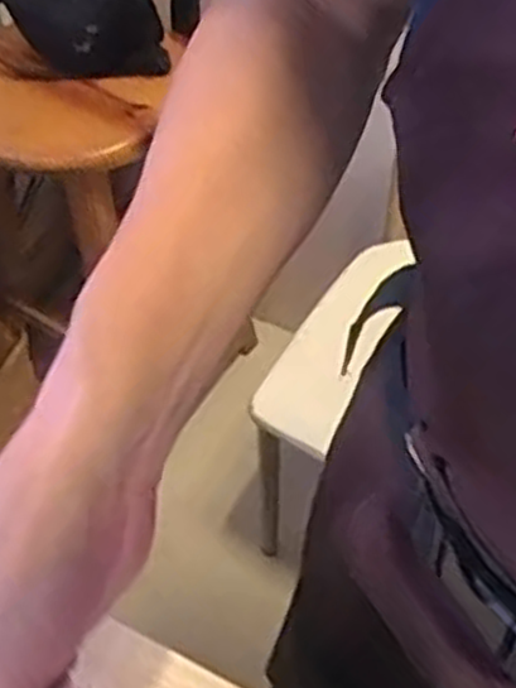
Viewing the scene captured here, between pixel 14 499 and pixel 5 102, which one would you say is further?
pixel 5 102

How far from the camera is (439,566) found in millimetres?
414

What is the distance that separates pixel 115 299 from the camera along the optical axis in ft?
1.046

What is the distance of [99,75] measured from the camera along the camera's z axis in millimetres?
1050

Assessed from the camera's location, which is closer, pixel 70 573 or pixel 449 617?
pixel 70 573

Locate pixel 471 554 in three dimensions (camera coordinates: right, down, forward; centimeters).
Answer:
(8.6, 8.4, 39.0)

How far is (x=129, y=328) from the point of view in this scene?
0.318m

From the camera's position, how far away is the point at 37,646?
0.277 m

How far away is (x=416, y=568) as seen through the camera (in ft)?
1.439

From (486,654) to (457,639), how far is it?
0.88 inches

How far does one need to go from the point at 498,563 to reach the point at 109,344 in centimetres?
17.9

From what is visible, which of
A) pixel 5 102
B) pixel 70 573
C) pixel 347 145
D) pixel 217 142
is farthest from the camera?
pixel 5 102

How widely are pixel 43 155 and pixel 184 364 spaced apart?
71.7cm

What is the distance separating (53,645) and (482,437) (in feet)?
0.576

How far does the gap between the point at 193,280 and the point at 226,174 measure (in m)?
0.048

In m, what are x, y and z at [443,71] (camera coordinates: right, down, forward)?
(0.060, -0.088, 0.290)

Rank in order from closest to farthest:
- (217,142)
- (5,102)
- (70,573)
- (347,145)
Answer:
(70,573), (217,142), (347,145), (5,102)

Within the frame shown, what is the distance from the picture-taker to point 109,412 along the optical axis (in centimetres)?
30.3

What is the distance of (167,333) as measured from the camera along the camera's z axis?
328mm

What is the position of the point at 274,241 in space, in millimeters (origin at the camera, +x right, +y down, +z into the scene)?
(7, -42, 371)

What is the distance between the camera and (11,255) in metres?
1.327

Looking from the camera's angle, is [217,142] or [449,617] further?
[449,617]

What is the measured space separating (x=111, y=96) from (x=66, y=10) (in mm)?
121
